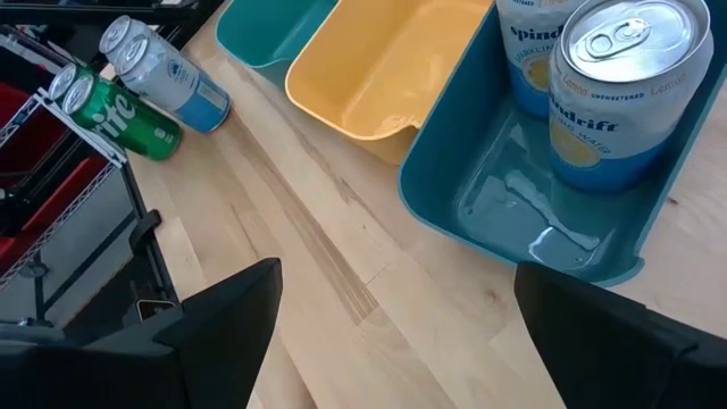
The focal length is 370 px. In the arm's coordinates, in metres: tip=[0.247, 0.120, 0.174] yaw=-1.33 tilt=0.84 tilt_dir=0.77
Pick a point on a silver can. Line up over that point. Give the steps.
Silver can: pixel (634, 49)
Spot straight below the gripper: (505, 310)
Error right in the picture: about 0.086 m
Error up in the picture: about 0.103 m
Picture right, in the arm's axes = (cos(yaw), sin(yaw)) = (cos(-1.33), sin(-1.33)) = (0.238, -0.971)
Picture up, in the arm's axes = (-sin(yaw), cos(yaw)) = (0.971, 0.238)
Move = error right * picture right + error up * picture up = 0.086 * (0.238, -0.971) + 0.103 * (0.971, 0.238) = (0.120, -0.059) m
Goal = tip + move = (0.247, 0.120) + (0.120, -0.059) = (0.367, 0.061) m
Length of the move = sqrt(0.120^2 + (-0.059)^2) = 0.134 m
Lined up to begin with (within 0.02 m)? 0.134 >= 0.02, so no
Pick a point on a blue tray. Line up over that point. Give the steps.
Blue tray: pixel (481, 189)
Spot straight below the gripper: (505, 310)
Error right in the picture: about -0.008 m
Error up in the picture: about 0.095 m
Picture right, in the arm's axes = (cos(yaw), sin(yaw)) = (cos(-1.33), sin(-1.33)) = (0.238, -0.971)
Picture up, in the arm's axes = (-sin(yaw), cos(yaw)) = (0.971, 0.238)
Move = error right * picture right + error up * picture up = -0.008 * (0.238, -0.971) + 0.095 * (0.971, 0.238) = (0.090, 0.030) m
Goal = tip + move = (0.247, 0.120) + (0.090, 0.030) = (0.337, 0.150) m
Length of the move = sqrt(0.090^2 + 0.030^2) = 0.095 m
Lined up to begin with (within 0.02 m)? 0.095 >= 0.02, so no
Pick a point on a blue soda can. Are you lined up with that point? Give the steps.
Blue soda can: pixel (157, 73)
Spot straight below the gripper: (505, 310)
Error right in the picture: about -0.315 m
Error up in the picture: about 0.251 m
Picture right, in the arm's axes = (cos(yaw), sin(yaw)) = (cos(-1.33), sin(-1.33)) = (0.238, -0.971)
Picture up, in the arm's axes = (-sin(yaw), cos(yaw)) = (0.971, 0.238)
Move = error right * picture right + error up * picture up = -0.315 * (0.238, -0.971) + 0.251 * (0.971, 0.238) = (0.169, 0.366) m
Goal = tip + move = (0.247, 0.120) + (0.169, 0.366) = (0.416, 0.486) m
Length of the move = sqrt(0.169^2 + 0.366^2) = 0.403 m
Lined up (within 0.02 m)? 0.403 >= 0.02, so no
